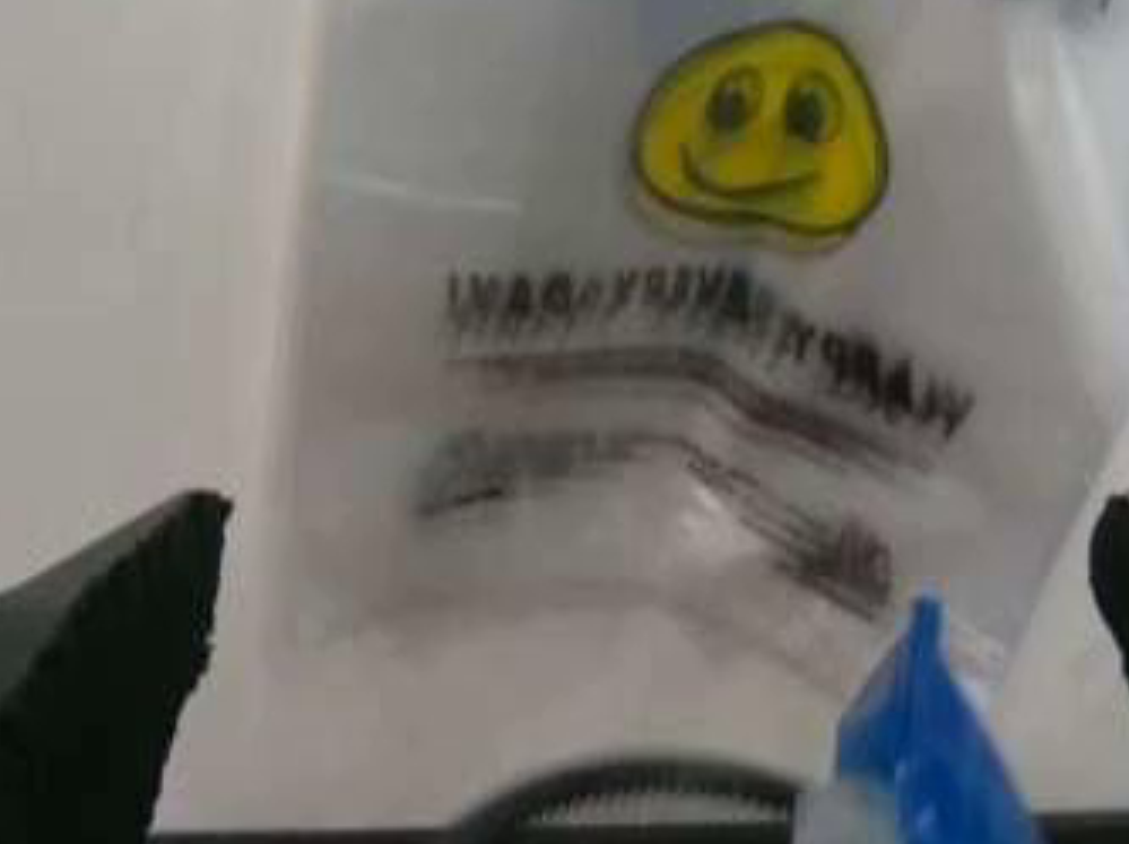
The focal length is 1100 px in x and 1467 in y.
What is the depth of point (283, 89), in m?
0.360
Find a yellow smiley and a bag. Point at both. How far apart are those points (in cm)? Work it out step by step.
Yellow smiley: at (761, 133), depth ≈ 39.9 cm
Bag: at (747, 62), depth ≈ 37.7 cm
Offset in the image plane ≈ 1.5 cm
Depth offset = 39.9 - 37.7 = 2.2 cm
Straight-line distance = √(offset in the image plane² + depth offset²) = √(1.5² + 2.2²) = 2.7 cm
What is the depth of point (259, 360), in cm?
40.7
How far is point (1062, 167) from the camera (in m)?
0.377
